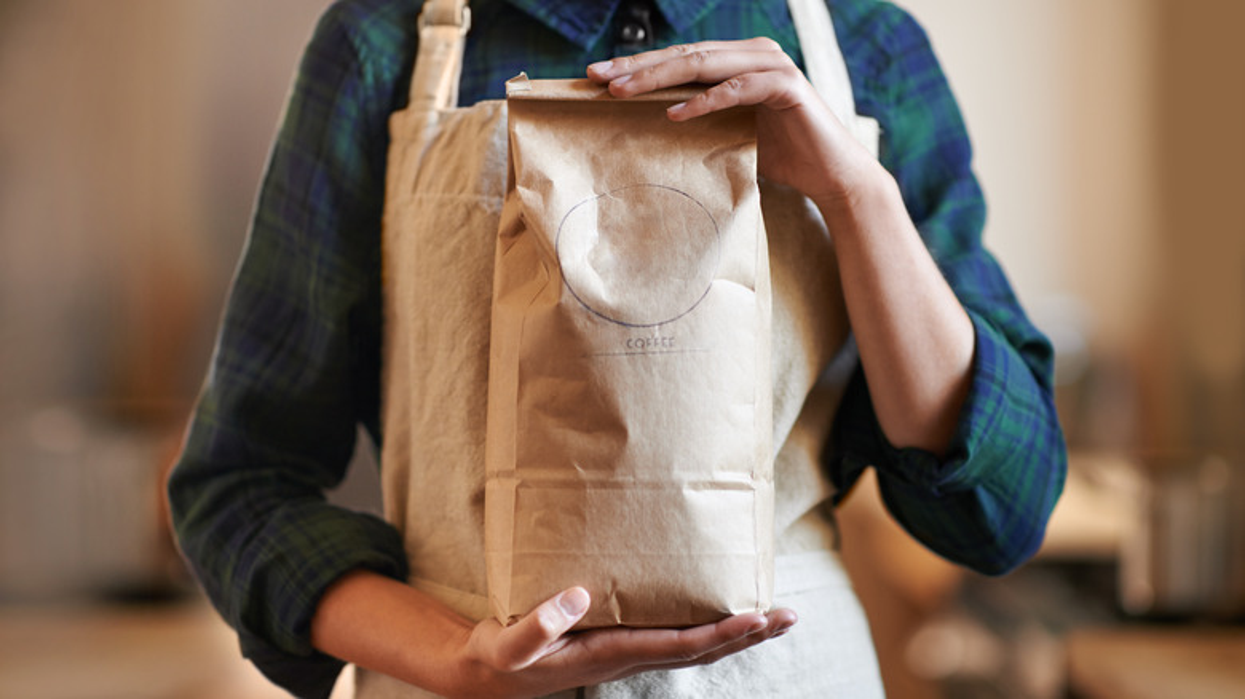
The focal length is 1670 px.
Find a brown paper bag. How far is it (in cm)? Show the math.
Location: (629, 364)
Edge pixels: (624, 101), (634, 623)
Size in the image = sqrt((634 - 624)^2 + (623 - 101)^2) = 522 px
Real size ≈ 28.0 cm
Distance = focal length * real size / size in the image = 1670 * 28.0 / 522 = 89.6 cm
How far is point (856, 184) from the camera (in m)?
0.987
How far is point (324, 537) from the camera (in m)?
1.066
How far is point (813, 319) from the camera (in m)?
1.055
